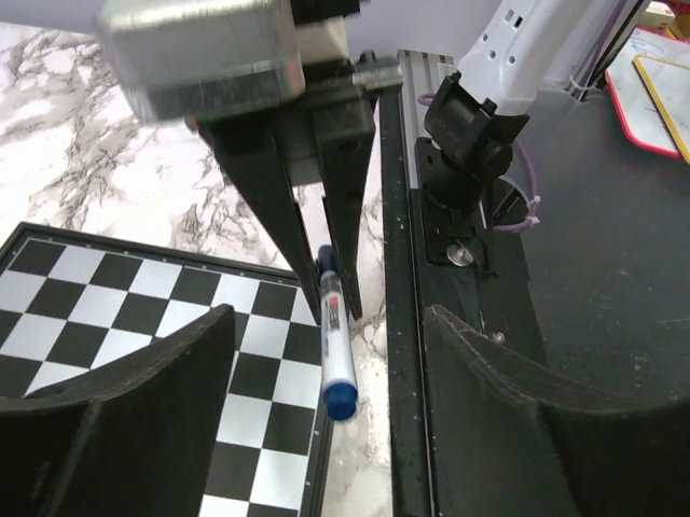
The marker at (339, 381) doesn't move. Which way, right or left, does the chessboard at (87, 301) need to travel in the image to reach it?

Right

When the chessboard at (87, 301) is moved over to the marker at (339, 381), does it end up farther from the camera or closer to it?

Closer

